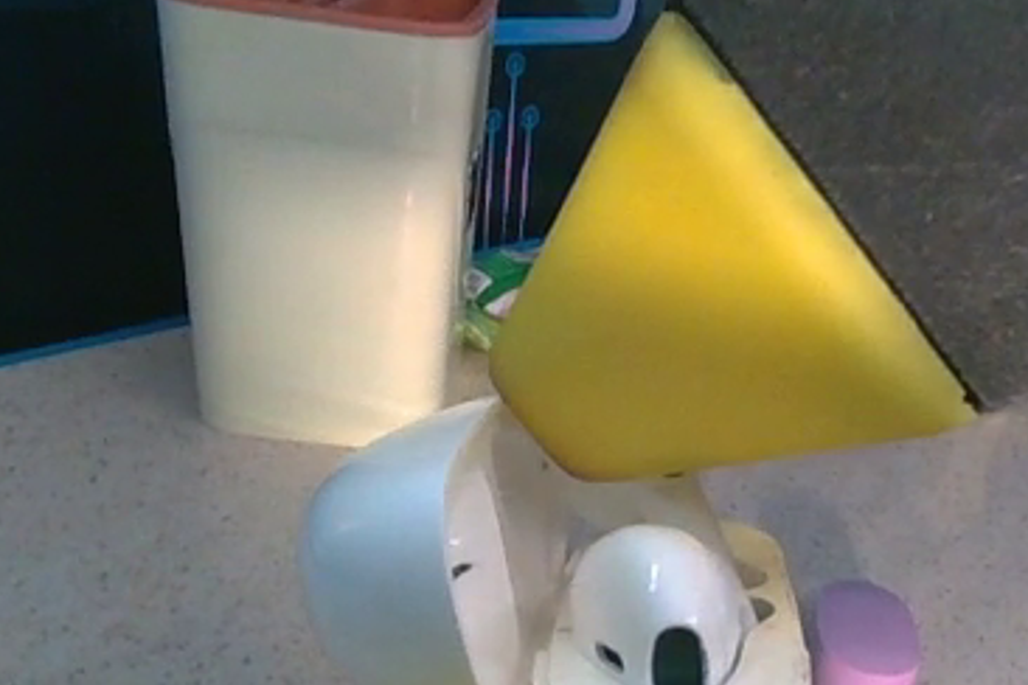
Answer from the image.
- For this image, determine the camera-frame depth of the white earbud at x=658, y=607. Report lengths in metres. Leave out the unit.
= 0.078
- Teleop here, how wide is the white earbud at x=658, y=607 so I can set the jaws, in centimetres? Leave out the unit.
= 1.4
